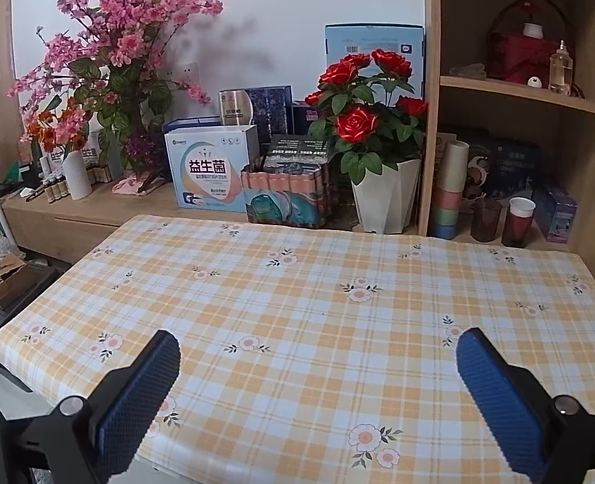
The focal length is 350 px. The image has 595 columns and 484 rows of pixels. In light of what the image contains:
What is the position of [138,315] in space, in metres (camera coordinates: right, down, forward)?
(-0.292, 0.134, 0.579)

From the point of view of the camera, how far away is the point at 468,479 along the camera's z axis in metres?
0.291

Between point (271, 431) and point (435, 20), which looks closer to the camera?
point (271, 431)

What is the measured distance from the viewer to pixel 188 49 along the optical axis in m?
1.070

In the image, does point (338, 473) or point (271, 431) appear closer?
point (338, 473)

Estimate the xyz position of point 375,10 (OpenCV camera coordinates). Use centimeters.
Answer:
(21.8, -67.3, 82.9)

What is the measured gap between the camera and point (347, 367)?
0.464 m

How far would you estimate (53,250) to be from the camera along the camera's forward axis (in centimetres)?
128.1

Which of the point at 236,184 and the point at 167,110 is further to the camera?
the point at 167,110

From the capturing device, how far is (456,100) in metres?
0.857

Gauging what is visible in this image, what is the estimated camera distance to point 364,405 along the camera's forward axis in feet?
1.332

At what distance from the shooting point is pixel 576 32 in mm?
547

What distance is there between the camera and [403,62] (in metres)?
0.613

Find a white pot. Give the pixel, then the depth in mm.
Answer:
(387, 198), 752 mm

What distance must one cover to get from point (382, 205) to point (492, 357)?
2.312 feet

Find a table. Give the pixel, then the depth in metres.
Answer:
(347, 327), 0.532 metres

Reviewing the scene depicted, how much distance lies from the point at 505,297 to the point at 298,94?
0.843 meters

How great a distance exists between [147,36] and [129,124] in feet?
1.080

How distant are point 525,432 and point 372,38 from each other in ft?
3.164
